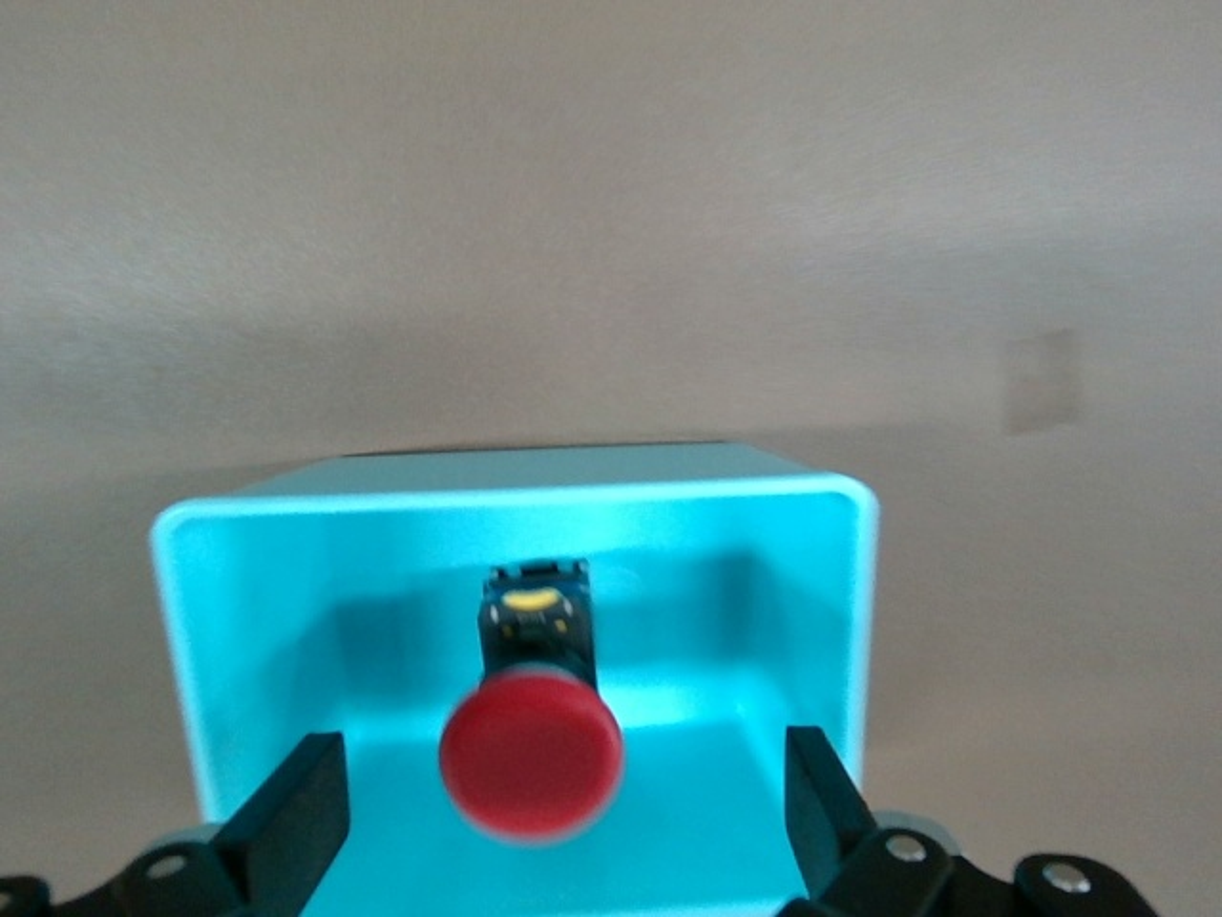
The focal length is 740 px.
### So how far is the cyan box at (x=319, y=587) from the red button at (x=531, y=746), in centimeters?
Around 9.6 cm, point to point.

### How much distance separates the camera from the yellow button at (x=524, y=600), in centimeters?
Roughly 17.4 cm from the viewpoint.

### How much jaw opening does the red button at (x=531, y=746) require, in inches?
Around 1.5 in, I'd say.

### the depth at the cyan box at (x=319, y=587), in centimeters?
I'd estimate 21.2 cm.

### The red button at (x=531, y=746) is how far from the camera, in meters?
About 0.149 m from the camera.

